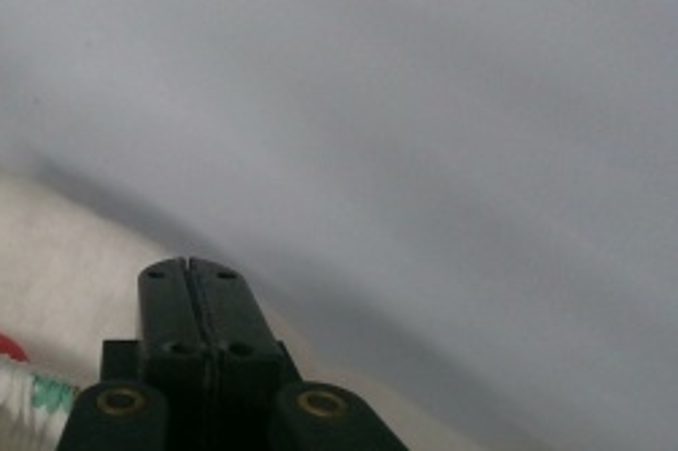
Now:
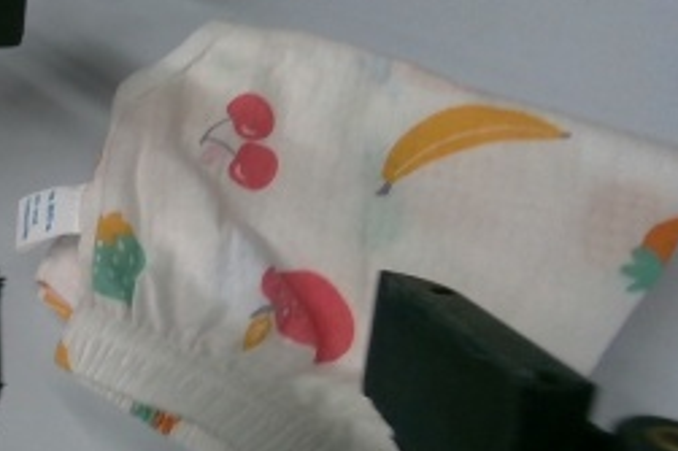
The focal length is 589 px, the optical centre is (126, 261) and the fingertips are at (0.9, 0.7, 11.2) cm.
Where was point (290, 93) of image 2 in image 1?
[55, 331]
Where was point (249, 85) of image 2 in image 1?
out of view
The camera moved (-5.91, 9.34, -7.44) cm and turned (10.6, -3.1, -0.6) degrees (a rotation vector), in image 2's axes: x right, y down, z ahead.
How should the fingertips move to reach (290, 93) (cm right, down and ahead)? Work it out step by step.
Match in image 1: (55, 331)
Lens distortion: small
Without the rotation = (55, 331) rotated by (-10.6, 3.1, 0.6) degrees = (84, 444)
Parallax in y = 444 - 93 = 351 px
Pixels from centre = 444 - 261 = 183 px
Depth = (focal length * move down - pixels from centre * move ahead) / parallax = (589 * 9.34 - 183 * (-7.44)) / 351 = (5501.26 - (-1361.52)) / 351 = 6862.78 / 351 = 19.6 cm
Right of the camera = (x - centre x) * depth / focal length = (290 - 126) * 19.6 / 589 = 5.5 cm
Down from the camera = (y - centre y) * depth / focal length = (93 - 261) * 19.6 / 589 = -5.6 cm
From the fingertips = (right, down, depth) - fingertips = (5.5, -5.6, 19.6) - (0.9, 0.7, 11.2) = (4.6, -6.3, 8.4) cm
Between the fingers? no
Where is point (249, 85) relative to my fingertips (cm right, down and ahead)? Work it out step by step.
Match in image 1: out of view, so can't triangulate
Depth by eye ≈ 19.1 cm
Right of the camera = (x - centre x) * depth / focal length = (249 - 126) * 19.1 / 589 = 4.0 cm
Down from the camera = (y - centre y) * depth / focal length = (85 - 261) * 19.1 / 589 = -5.7 cm
From the fingertips = (right, down, depth) - fingertips = (4.0, -5.7, 19.1) - (0.9, 0.7, 11.2) = (3.1, -6.4, 7.9) cm
Between the fingers? no
